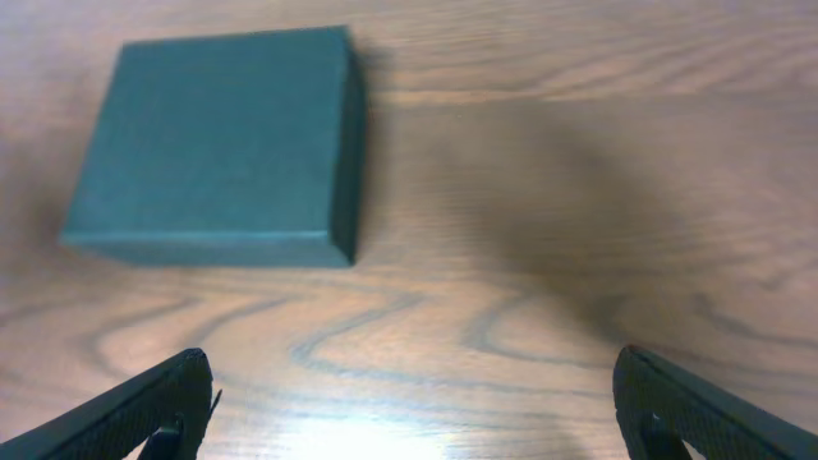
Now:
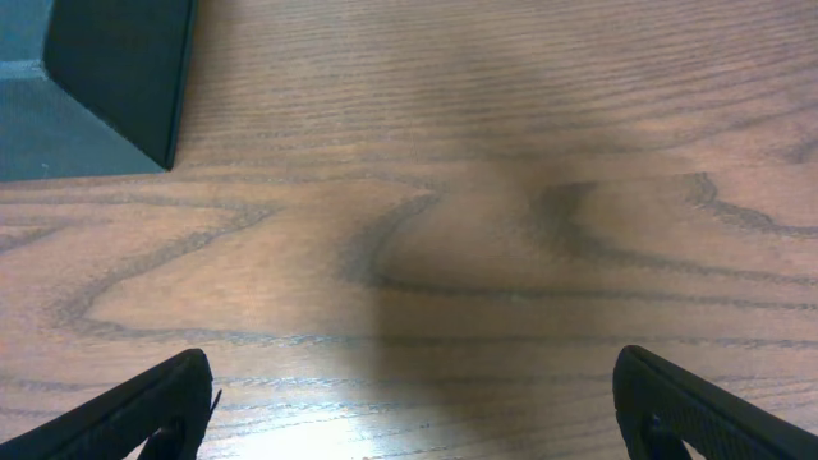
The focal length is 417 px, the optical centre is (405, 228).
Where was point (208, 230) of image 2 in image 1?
[380, 308]
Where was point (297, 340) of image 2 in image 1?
[437, 382]
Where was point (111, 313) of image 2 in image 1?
[323, 356]
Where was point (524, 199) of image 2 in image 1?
[581, 302]
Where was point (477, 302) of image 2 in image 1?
[548, 367]
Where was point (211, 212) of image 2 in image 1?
[381, 296]
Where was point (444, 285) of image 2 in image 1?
[528, 355]
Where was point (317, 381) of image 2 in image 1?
[449, 409]
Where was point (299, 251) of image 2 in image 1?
[437, 326]
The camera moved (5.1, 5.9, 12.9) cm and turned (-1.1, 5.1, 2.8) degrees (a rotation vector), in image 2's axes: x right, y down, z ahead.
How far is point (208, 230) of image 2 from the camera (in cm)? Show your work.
Same point in image 1: (380, 308)
Lens distortion: small
Corrected for the turn = (380, 308) rotated by (1.1, -5.1, -2.8) degrees = (346, 302)
Disparity in x = 346 - 208 = 138 px
Pixels from centre = 346 - 405 = -59 px
Depth = (focal length * move right - pixels from centre * move ahead) / disparity = (417 * 5.1 - (-59) * 12.9) / 138 = (2126.7 - (-761.1)) / 138 = 2887.8 / 138 = 20.9 cm
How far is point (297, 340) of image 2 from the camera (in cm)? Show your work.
Same point in image 1: (437, 382)
Lens distortion: small
Corrected for the turn = (437, 382) rotated by (1.1, -5.1, -2.8) degrees = (407, 372)
Disparity in x = 407 - 297 = 110 px
Pixels from centre = 407 - 405 = 2 px
Depth = (focal length * move right - pixels from centre * move ahead) / disparity = (417 * 5.1 - 2 * 12.9) / 110 = (2126.7 - 25.8) / 110 = 2100.9 / 110 = 19.1 cm
